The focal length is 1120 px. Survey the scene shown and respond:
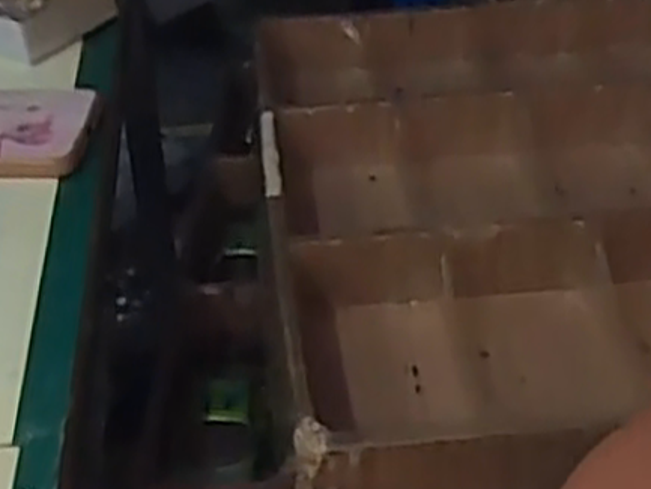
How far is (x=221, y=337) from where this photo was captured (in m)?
0.620

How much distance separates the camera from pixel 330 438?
1.498 ft

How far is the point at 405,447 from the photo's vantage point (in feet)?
1.491

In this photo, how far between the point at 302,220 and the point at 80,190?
157 millimetres

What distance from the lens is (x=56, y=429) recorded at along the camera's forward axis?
15.84 inches

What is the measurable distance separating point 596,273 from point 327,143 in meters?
0.193

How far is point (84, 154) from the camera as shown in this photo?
22.12 inches

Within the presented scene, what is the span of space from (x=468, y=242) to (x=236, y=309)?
13.7 cm

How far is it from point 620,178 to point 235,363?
0.293 m

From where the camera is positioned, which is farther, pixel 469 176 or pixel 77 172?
pixel 469 176

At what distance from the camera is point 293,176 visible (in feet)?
2.241

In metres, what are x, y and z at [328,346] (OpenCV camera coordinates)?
(0.001, 0.049, 0.540)

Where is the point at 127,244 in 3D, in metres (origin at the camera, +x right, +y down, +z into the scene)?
(-0.203, 0.000, 1.140)

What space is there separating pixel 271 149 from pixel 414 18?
0.744 ft

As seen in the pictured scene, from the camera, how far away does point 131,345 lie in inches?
44.52

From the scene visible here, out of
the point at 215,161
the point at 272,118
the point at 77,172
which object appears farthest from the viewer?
the point at 215,161

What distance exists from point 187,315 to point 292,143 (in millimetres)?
139

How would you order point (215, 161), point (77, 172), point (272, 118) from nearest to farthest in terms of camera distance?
point (77, 172) → point (272, 118) → point (215, 161)

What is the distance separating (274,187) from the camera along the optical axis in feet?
2.007

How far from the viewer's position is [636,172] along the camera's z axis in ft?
2.428

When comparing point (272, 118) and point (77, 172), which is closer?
point (77, 172)

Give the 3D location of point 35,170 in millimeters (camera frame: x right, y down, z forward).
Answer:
(-140, -35, 535)
